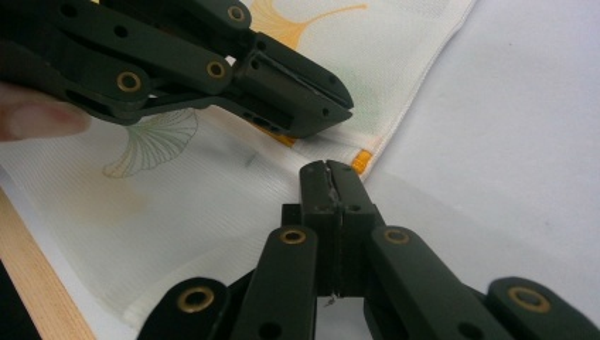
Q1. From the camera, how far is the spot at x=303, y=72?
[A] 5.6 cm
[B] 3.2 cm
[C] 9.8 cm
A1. [C] 9.8 cm

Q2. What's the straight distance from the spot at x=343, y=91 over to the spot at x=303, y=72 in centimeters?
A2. 1.6 cm

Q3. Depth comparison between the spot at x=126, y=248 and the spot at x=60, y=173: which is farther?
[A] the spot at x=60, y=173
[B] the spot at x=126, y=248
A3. [A] the spot at x=60, y=173

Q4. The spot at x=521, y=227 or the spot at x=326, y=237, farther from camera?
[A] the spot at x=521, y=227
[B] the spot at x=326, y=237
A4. [A] the spot at x=521, y=227

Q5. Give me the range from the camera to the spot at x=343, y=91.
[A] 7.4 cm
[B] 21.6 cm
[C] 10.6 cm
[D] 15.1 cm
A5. [C] 10.6 cm

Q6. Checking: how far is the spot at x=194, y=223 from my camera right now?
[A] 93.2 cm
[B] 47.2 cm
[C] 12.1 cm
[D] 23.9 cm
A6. [C] 12.1 cm

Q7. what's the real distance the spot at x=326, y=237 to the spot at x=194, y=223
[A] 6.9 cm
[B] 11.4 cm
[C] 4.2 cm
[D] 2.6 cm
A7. [A] 6.9 cm

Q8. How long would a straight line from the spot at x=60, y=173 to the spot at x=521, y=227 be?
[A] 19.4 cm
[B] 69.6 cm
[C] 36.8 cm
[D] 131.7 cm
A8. [A] 19.4 cm

